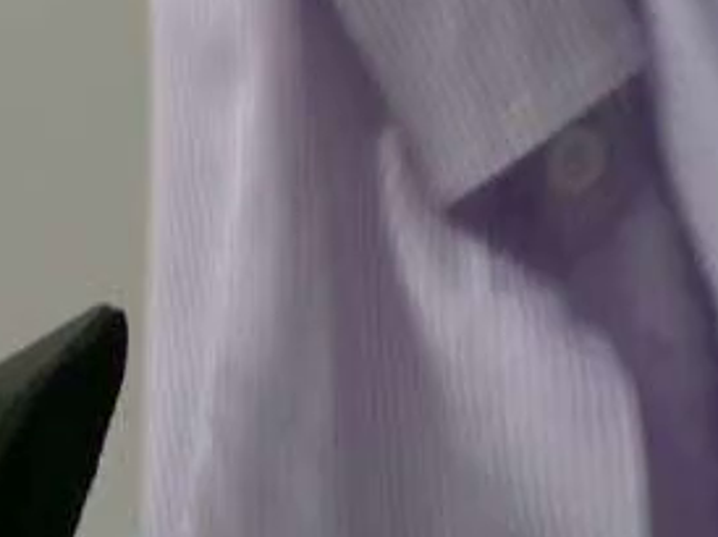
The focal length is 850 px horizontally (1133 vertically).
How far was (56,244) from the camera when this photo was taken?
56.4 centimetres

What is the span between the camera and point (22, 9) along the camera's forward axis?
1.925ft

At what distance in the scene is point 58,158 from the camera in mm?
574

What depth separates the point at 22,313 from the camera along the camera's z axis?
55.1 cm
